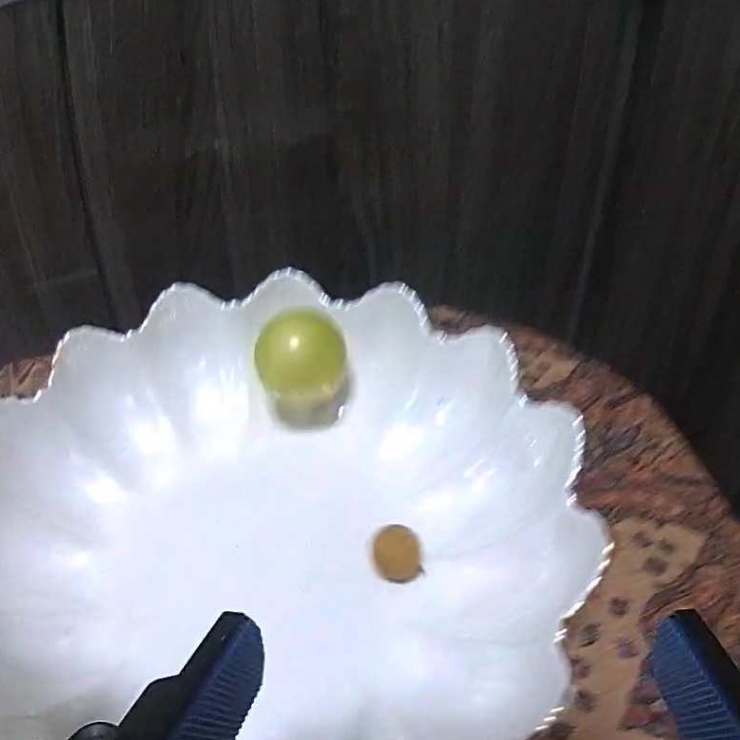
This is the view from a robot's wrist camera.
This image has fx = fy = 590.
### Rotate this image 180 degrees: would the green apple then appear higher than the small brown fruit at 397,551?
No.

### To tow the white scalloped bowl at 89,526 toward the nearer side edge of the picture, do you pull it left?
Yes.

